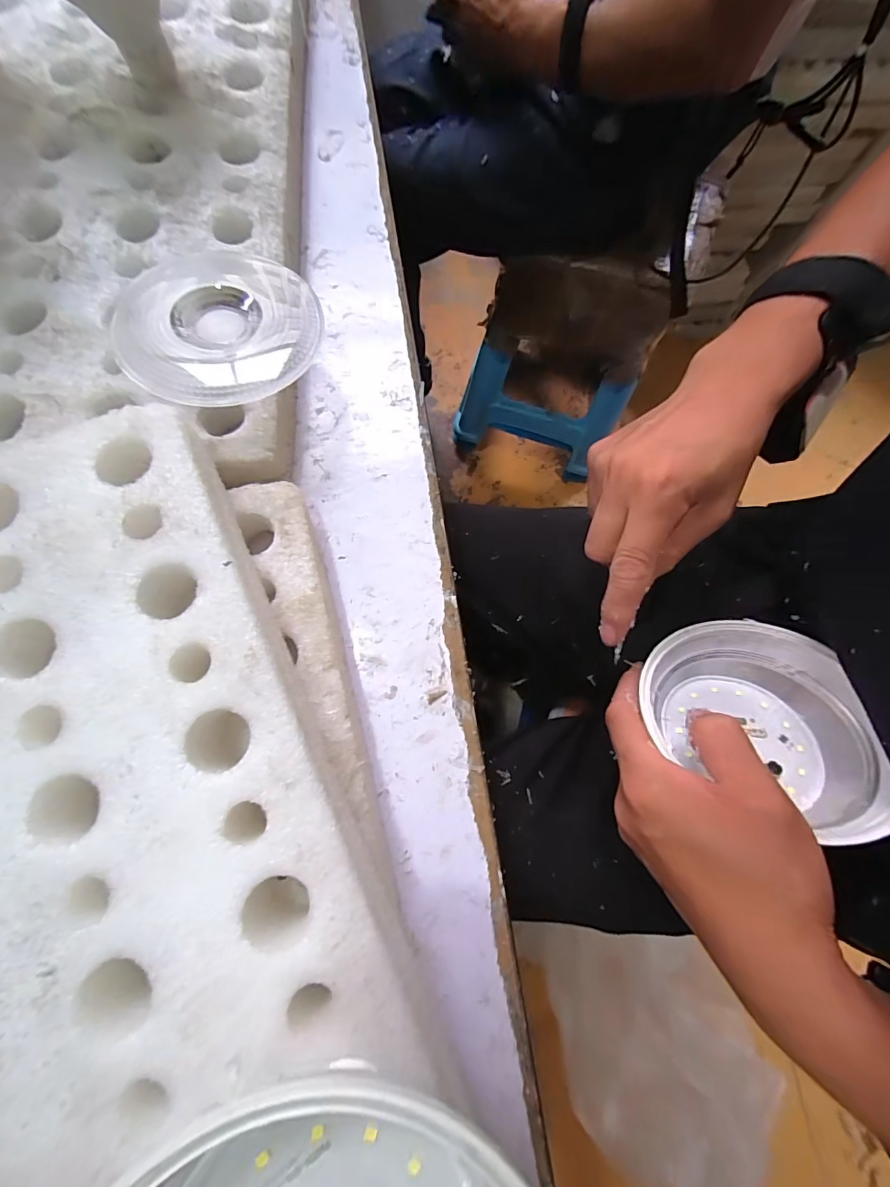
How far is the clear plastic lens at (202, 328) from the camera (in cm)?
25.2
